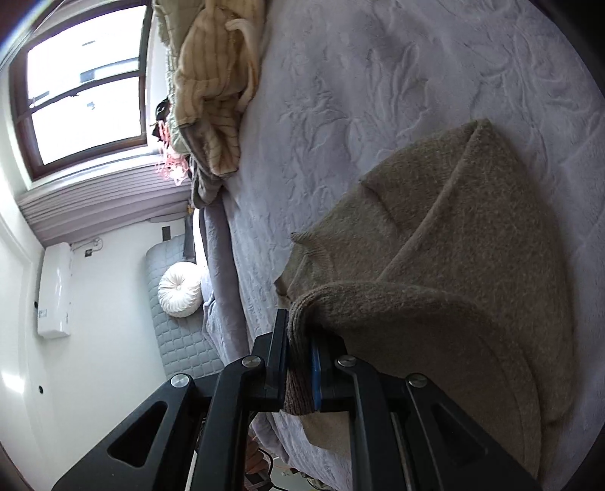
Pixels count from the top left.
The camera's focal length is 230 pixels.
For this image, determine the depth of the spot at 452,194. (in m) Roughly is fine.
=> Roughly 0.09 m.
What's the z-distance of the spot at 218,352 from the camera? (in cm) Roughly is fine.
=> Roughly 126 cm.
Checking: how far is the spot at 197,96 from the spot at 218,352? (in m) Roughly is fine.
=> Roughly 1.32 m.
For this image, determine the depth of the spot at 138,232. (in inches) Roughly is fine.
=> Roughly 73 in.
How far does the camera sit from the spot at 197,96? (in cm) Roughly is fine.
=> Roughly 26 cm.
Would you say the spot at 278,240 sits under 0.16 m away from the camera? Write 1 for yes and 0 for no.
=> 0
